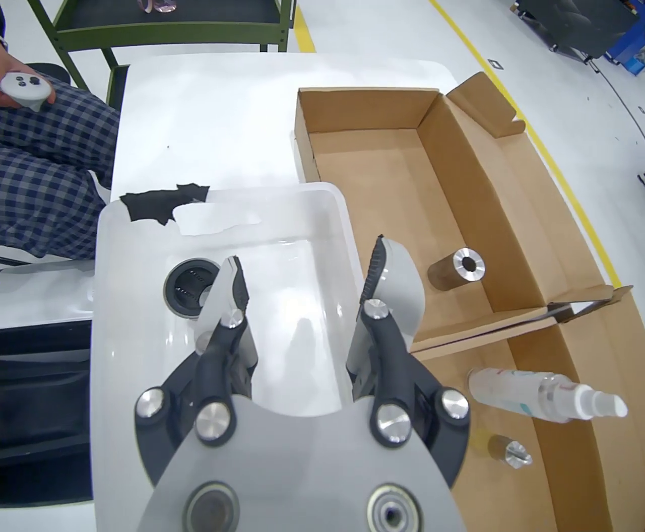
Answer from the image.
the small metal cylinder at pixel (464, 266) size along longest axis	0.063 metres
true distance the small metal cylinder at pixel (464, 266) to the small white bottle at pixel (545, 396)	0.139 metres
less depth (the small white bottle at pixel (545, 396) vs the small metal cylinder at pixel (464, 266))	the small white bottle
